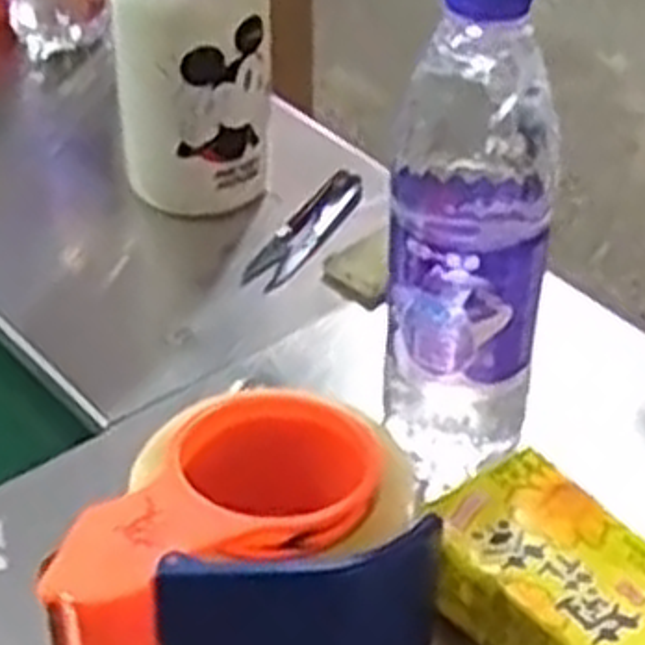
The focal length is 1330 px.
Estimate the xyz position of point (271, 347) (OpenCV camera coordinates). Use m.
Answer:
(-0.026, 0.013, 0.673)

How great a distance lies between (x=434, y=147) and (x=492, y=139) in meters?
0.021

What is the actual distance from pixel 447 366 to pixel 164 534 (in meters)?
0.136

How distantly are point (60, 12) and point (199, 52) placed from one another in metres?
0.231

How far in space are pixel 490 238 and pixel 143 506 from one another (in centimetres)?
16.1

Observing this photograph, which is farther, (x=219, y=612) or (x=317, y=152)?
(x=317, y=152)

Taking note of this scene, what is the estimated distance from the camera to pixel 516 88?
481 mm

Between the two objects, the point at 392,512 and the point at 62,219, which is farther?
the point at 62,219

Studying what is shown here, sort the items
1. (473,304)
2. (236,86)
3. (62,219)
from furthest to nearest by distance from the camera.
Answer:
(62,219) → (236,86) → (473,304)

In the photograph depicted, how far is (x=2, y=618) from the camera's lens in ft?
1.727

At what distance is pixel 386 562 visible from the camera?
0.467 metres

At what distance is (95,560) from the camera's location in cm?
45.7

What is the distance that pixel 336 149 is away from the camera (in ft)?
2.519

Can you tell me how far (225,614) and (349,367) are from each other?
0.736 feet

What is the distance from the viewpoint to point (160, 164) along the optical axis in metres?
0.724

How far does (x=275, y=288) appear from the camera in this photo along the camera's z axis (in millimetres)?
703

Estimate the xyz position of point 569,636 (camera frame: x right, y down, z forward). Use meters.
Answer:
(0.089, 0.113, 0.471)

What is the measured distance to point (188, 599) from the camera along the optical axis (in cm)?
45.8

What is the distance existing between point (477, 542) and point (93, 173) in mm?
534

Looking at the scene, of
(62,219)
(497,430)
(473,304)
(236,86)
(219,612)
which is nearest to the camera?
(219,612)

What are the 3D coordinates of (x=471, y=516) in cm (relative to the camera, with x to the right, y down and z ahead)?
(5.8, 7.6, 51.5)

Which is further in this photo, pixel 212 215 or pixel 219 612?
pixel 212 215

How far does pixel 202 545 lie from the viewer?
466 millimetres
